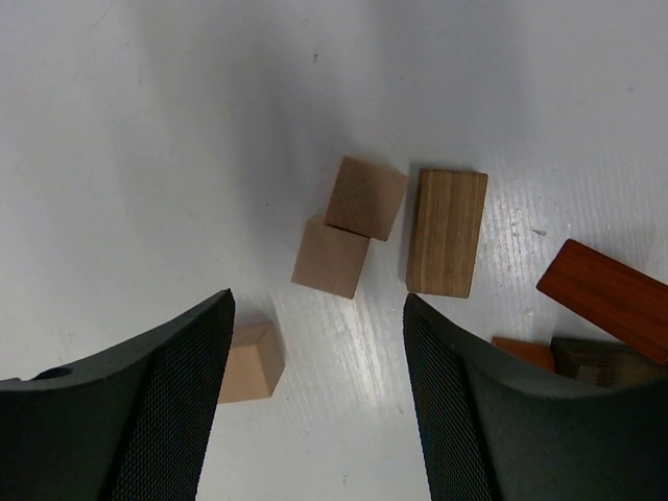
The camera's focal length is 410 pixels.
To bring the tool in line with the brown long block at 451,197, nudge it right.
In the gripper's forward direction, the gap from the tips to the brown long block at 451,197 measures 59 millimeters.
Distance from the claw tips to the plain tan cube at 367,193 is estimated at 55 millimeters.
